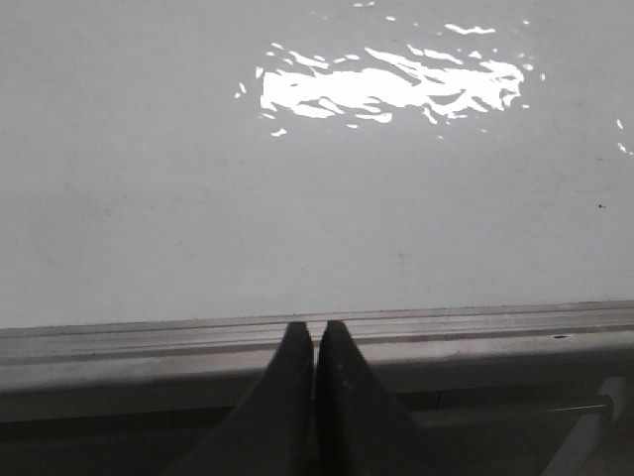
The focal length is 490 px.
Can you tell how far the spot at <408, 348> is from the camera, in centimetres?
16.2 centimetres
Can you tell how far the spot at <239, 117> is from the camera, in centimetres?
17.1 centimetres
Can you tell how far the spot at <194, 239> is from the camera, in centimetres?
16.1 centimetres
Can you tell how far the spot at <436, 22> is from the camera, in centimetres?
19.2 centimetres
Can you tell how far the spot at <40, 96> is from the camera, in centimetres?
16.1 centimetres
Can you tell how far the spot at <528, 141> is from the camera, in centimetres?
18.8 centimetres
